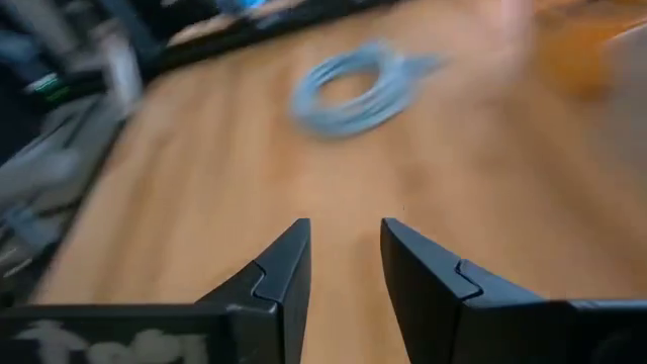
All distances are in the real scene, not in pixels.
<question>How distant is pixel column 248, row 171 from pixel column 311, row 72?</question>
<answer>approx 16.2 cm</answer>
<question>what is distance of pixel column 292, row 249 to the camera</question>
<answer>That's 8.1 cm.</answer>
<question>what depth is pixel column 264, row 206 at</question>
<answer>Close to 31.9 cm.</answer>
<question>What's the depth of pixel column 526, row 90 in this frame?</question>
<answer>Looks like 32.7 cm.</answer>
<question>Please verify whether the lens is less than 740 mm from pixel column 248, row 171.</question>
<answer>Yes.</answer>
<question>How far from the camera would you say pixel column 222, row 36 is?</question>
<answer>The depth is 57.2 cm.</answer>
